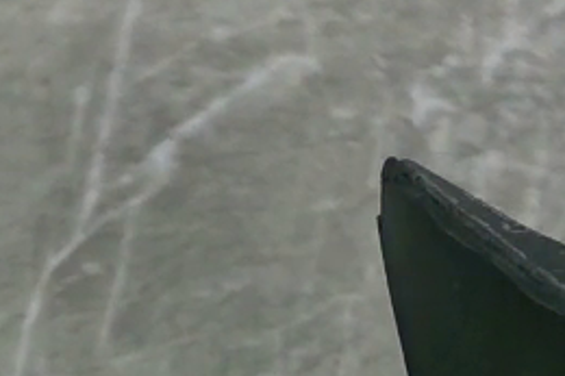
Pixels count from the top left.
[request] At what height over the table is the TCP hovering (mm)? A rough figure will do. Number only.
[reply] 205
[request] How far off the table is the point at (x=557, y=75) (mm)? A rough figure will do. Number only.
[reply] 0
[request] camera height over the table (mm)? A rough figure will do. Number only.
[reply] 349
